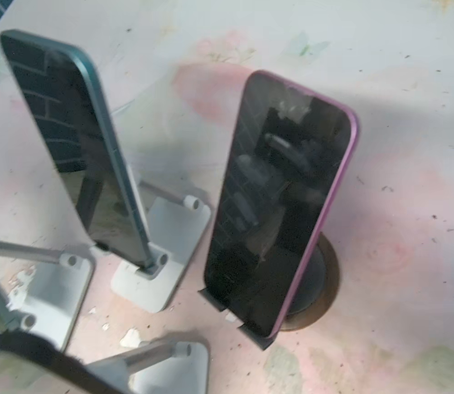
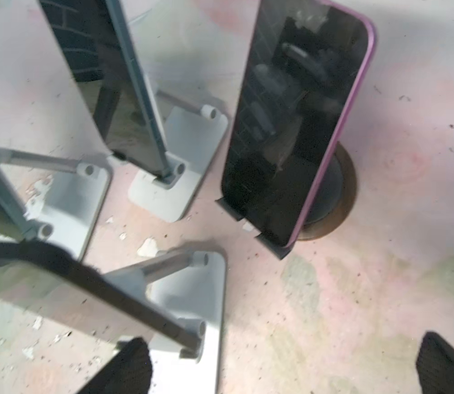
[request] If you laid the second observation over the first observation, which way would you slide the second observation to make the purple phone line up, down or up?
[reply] down
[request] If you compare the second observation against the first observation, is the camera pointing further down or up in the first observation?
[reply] up
